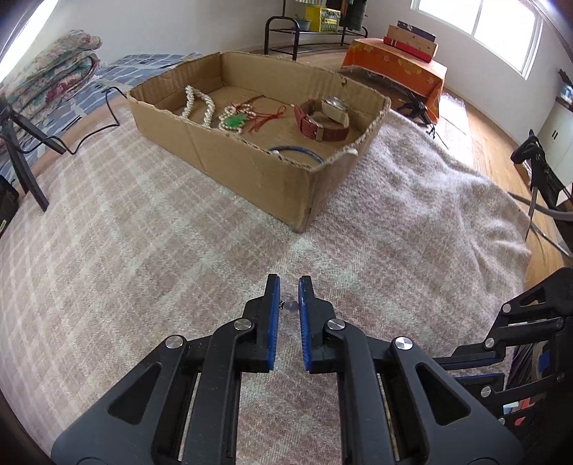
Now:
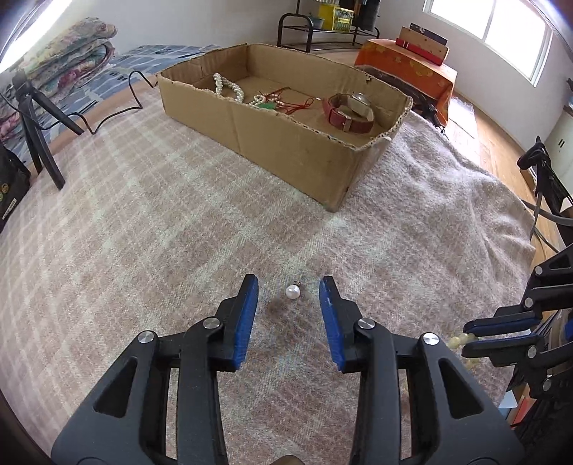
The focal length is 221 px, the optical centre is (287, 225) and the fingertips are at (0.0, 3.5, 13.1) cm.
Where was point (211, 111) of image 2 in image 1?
[173, 132]
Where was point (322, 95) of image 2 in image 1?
[296, 102]
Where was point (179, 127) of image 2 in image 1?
[151, 145]
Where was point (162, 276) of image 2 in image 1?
[130, 303]
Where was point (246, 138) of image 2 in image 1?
[207, 160]
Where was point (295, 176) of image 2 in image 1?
[257, 197]
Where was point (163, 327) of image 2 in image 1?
[133, 352]
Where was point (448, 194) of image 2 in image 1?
[433, 202]
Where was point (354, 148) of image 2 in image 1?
[309, 168]
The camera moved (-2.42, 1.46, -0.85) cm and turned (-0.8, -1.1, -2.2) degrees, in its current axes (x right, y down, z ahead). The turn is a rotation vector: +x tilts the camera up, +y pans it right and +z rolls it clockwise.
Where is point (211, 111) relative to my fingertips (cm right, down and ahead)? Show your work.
In image 1: (173, 132)
Lens distortion: too large to triangulate
Depth by eye ≈ 16.6 cm
Right of the camera ≈ -6.6 cm
Down from the camera ≈ -10.0 cm
Offset = (right, down, depth) - fingertips = (-6.6, -10.0, 16.6) - (0.0, 3.5, 13.1) = (-6.6, -13.5, 3.5) cm
Between the fingers? no
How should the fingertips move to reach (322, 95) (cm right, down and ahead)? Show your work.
In image 1: (296, 102)
Lens distortion: too large to triangulate
Depth by eye ≈ 26.4 cm
Right of the camera ≈ 4.8 cm
Down from the camera ≈ -17.9 cm
Offset = (right, down, depth) - fingertips = (4.8, -17.9, 26.4) - (0.0, 3.5, 13.1) = (4.8, -21.4, 13.3) cm
Between the fingers? no
